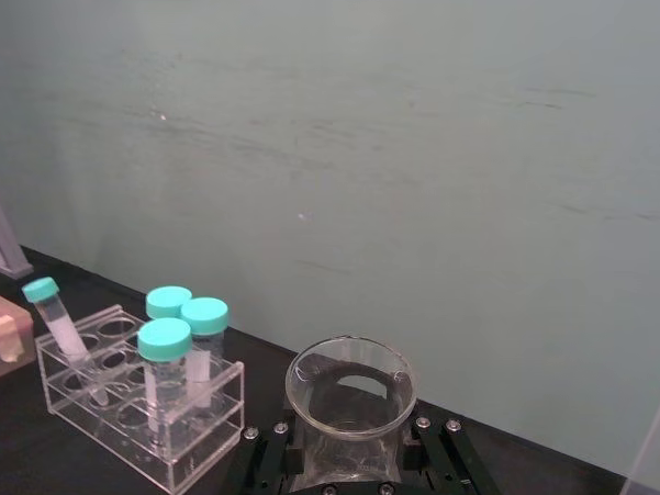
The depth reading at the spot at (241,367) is 13.5 inches.
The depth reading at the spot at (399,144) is 25.0 inches.
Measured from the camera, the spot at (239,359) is 18.4 inches away.
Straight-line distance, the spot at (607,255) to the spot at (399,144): 12.4 inches.
